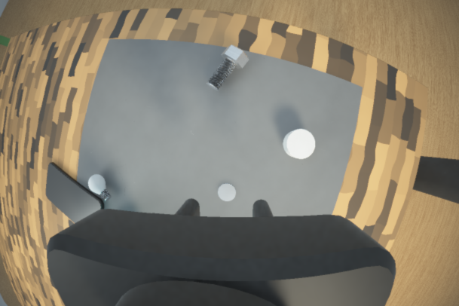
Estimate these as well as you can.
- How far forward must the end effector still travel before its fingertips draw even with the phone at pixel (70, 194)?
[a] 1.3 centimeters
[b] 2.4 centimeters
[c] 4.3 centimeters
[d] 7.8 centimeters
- d
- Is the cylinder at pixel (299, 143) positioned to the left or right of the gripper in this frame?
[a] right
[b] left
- a
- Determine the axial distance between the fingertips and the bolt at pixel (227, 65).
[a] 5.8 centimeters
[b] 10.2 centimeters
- a
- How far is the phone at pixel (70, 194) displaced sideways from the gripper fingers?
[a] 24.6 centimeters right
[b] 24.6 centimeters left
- b
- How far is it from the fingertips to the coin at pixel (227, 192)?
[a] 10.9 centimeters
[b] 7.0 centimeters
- b
